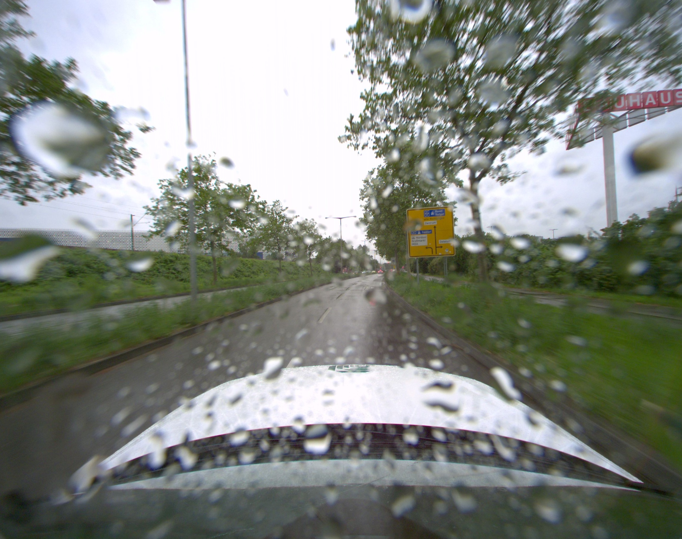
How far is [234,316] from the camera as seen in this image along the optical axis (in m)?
8.34

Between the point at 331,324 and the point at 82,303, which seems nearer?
the point at 331,324

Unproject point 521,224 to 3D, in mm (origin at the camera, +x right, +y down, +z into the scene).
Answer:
(9896, -2410, 14348)

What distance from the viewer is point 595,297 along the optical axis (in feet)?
34.6

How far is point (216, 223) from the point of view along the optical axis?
72.0 ft

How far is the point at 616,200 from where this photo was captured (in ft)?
102

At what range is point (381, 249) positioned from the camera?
16.9m

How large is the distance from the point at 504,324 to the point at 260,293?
937 cm

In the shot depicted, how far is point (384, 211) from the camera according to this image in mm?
19984

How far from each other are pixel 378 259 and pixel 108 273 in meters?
32.8

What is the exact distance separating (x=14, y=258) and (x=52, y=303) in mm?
23817

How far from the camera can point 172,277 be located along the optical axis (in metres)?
36.8

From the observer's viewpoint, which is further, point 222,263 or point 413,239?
point 222,263

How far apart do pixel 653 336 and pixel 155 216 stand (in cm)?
3040

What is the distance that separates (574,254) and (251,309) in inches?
600

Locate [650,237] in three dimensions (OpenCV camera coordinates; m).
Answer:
(12.60, -1.23, 10.57)

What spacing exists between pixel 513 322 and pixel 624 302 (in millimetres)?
8575

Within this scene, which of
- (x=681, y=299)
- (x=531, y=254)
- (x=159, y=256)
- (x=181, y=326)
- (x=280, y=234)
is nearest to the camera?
(x=181, y=326)

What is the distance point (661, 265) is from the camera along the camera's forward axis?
972 centimetres

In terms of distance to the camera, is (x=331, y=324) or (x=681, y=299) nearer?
(x=331, y=324)

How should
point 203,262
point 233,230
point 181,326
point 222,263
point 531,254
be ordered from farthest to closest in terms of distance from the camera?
point 222,263, point 203,262, point 233,230, point 531,254, point 181,326

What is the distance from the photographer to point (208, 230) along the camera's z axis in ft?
76.3

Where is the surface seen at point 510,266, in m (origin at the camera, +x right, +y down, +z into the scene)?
(11.92, -0.13, 18.42)
